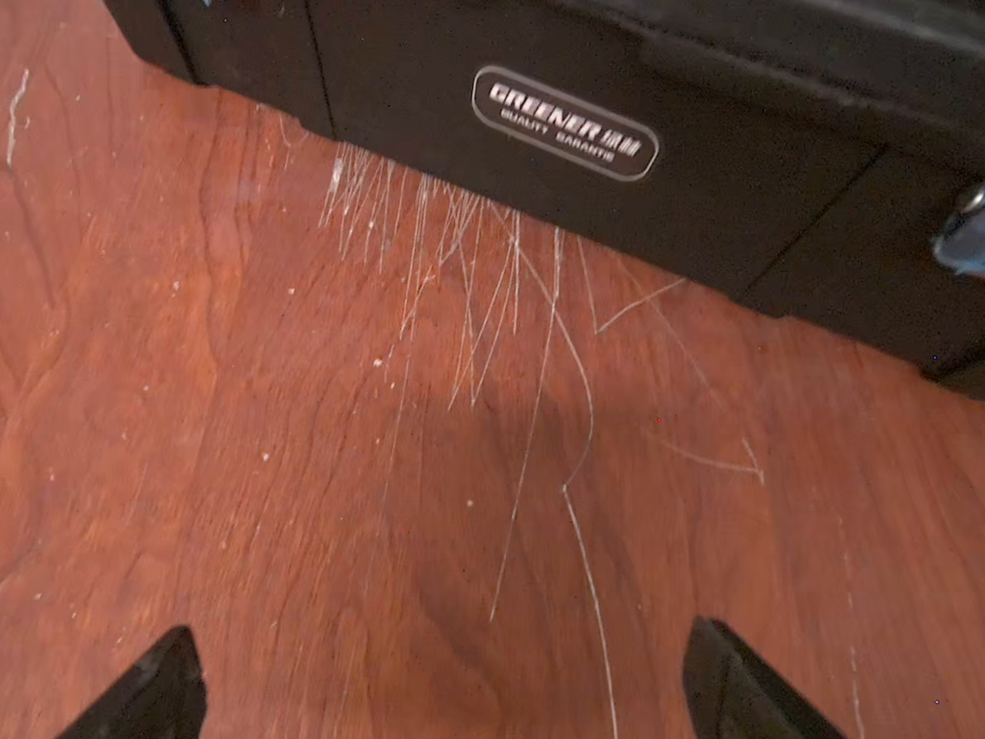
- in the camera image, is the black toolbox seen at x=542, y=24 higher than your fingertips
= yes
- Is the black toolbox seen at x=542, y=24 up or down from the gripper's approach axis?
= up
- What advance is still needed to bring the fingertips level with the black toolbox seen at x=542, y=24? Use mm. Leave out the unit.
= 97
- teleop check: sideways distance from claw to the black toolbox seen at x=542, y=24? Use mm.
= 22 to the right
